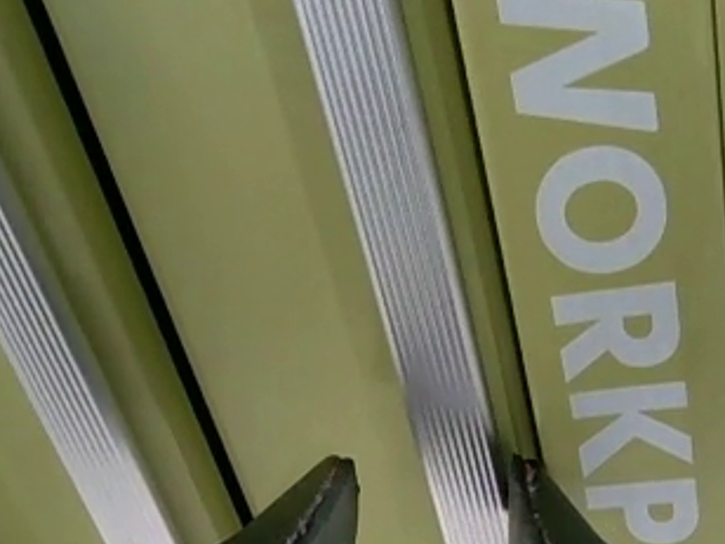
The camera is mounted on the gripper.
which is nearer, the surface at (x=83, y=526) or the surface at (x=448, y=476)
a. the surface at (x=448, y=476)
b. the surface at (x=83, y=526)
a.
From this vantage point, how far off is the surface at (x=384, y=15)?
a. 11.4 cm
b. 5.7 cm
a.
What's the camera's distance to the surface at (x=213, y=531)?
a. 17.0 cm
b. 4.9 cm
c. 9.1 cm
a.
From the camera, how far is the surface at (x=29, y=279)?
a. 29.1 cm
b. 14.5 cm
b.
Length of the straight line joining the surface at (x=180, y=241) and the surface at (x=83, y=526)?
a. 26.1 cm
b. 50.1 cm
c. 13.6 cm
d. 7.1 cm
d.
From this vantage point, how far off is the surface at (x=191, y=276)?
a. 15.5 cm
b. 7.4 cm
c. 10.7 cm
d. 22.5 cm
a.
